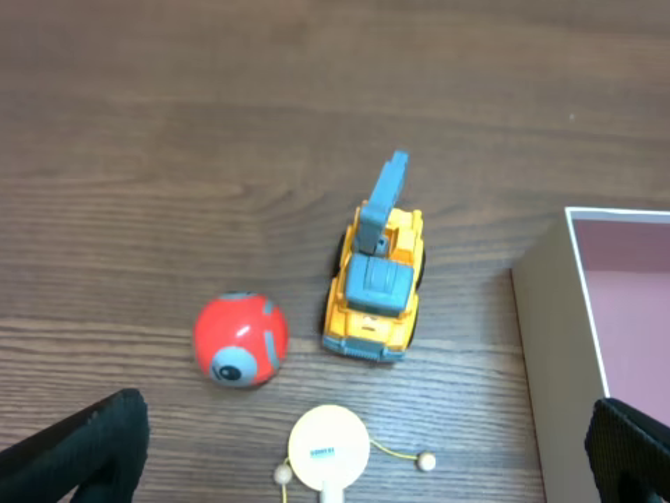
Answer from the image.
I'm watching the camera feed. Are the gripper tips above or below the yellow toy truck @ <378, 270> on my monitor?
below
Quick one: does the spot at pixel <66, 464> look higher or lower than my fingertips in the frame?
lower
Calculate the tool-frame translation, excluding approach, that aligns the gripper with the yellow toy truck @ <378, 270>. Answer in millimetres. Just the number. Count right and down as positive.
(5, 57)
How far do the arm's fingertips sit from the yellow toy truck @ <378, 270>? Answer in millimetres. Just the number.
177
